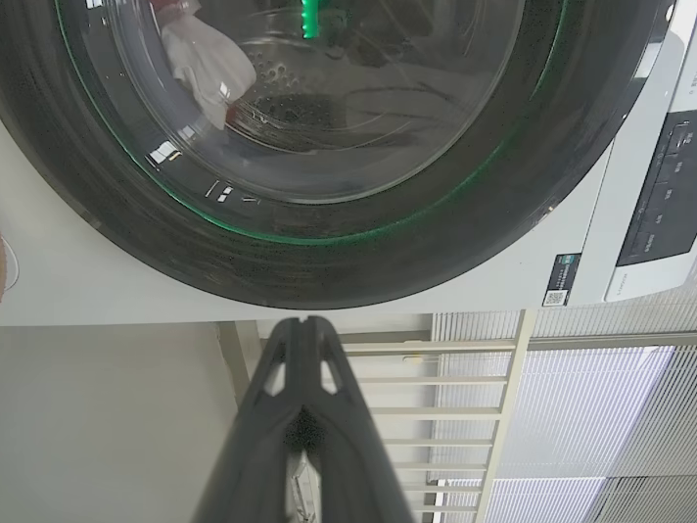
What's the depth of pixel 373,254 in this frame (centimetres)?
41.9cm
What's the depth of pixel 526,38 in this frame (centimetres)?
35.1cm
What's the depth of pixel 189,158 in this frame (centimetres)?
40.2cm
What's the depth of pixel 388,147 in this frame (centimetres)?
44.1cm
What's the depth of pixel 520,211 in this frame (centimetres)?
39.3cm
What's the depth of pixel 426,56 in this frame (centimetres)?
41.8cm
